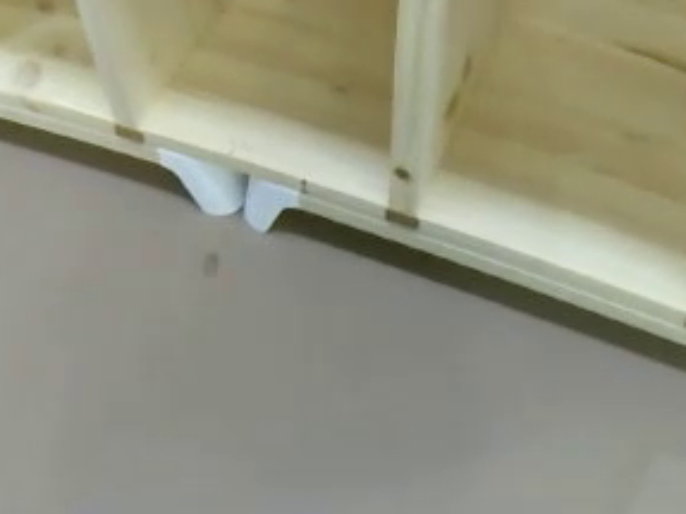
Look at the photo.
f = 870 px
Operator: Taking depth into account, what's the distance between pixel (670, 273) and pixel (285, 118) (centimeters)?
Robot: 25.4 cm
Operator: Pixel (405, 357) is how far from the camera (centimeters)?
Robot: 53.6 cm
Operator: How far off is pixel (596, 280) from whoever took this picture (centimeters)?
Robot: 48.5 cm
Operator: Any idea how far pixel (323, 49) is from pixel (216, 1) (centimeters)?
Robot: 8.4 cm
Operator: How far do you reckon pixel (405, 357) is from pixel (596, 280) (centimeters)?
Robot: 12.8 cm
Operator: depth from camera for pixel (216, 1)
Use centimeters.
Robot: 58.3 cm
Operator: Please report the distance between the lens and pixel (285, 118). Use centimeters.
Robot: 54.6 cm
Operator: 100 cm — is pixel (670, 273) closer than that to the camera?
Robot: Yes
